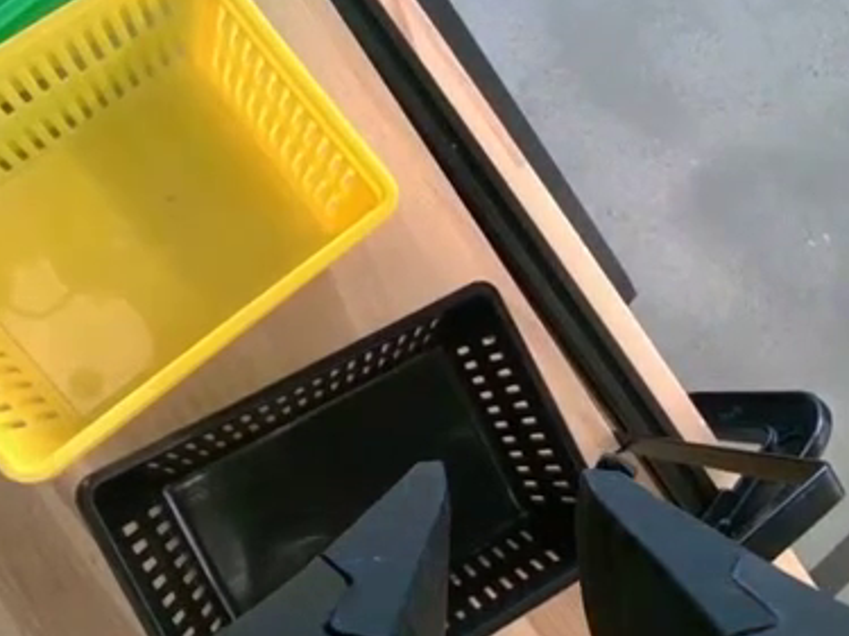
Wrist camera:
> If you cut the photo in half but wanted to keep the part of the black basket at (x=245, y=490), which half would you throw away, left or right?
right
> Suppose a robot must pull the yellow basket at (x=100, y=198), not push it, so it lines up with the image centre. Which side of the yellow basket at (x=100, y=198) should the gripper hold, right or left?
right
